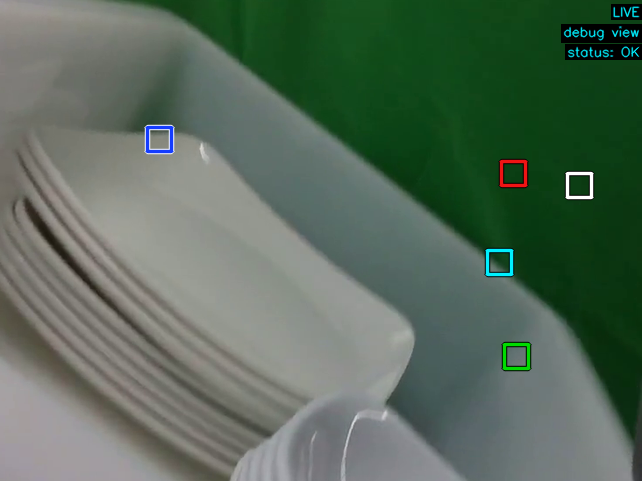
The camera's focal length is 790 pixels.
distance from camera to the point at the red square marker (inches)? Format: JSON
{"result_in": 25.6}
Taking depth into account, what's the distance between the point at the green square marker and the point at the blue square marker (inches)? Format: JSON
{"result_in": 12.7}
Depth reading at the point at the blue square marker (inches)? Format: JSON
{"result_in": 21.3}
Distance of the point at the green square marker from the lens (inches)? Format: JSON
{"result_in": 24.7}
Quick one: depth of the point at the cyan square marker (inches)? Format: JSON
{"result_in": 26.7}
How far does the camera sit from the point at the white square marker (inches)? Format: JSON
{"result_in": 25.5}
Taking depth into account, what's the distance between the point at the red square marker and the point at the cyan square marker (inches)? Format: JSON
{"result_in": 3.2}
